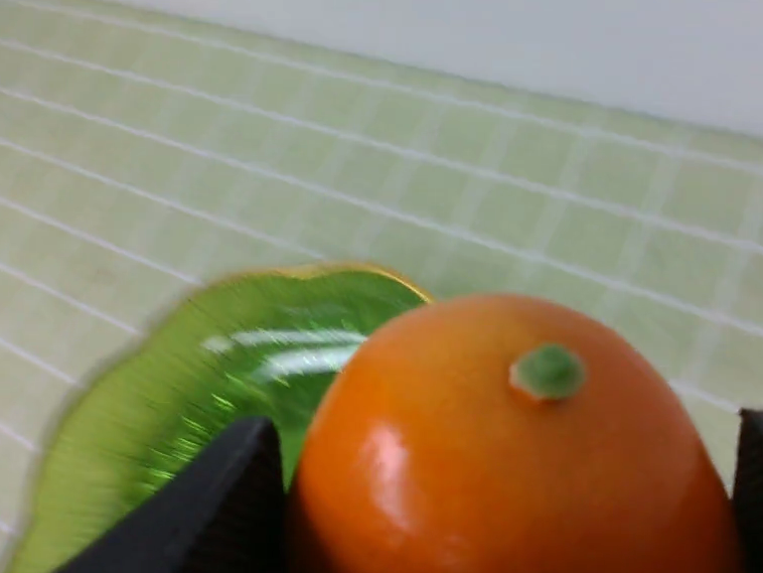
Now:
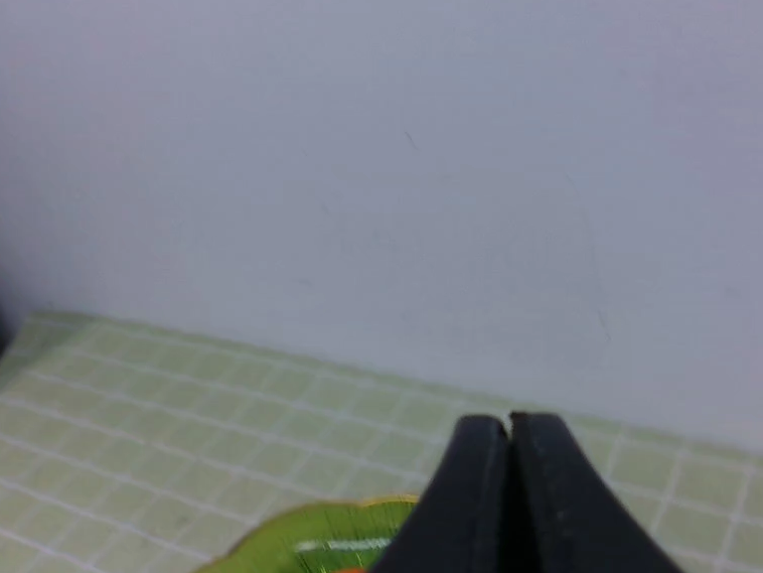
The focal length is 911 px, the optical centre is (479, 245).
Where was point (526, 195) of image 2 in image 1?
out of view
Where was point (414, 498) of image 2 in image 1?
[380, 250]
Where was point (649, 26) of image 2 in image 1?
out of view
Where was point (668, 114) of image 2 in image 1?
out of view
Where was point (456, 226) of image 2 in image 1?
out of view
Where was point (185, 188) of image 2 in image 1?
out of view
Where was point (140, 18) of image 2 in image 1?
out of view
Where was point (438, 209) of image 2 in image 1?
out of view
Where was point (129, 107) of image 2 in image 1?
out of view
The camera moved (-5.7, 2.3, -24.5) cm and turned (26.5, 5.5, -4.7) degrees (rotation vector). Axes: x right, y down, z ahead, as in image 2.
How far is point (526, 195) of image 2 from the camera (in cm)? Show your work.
In image 1: out of view, so can't triangulate
Depth ≈ 61.6 cm
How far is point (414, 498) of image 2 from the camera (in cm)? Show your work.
In image 1: (380, 250)
Lens distortion: small
Without the rotation = (380, 250) rotated by (-26.5, -5.5, 4.7) degrees = (252, 695)
Shift in y = 695 − 498 = 197 px
Pixels from centre = 695 − 245 = 450 px
Depth = (focal length × move down − pixels from centre × move ahead) / shift = (911 × 2.3 − 450 × (-24.5)) / 197 = (2095.3 − (-11025)) / 197 = 13120.3 / 197 = 66.6 cm
